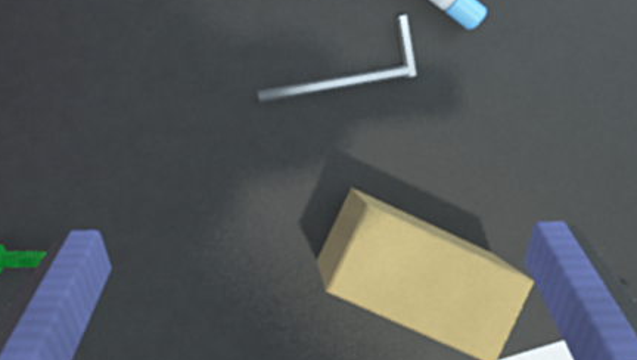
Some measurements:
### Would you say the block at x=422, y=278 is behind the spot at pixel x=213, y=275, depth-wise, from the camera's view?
Nope

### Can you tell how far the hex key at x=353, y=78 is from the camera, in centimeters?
Approximately 16.9 centimeters.

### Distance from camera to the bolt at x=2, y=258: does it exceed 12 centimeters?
Yep

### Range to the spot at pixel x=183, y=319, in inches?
I'd say 7.1 inches.

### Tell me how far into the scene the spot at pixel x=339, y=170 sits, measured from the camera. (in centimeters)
It's about 17.8 centimeters away.

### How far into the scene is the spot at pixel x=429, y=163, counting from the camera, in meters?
0.180 meters or so.

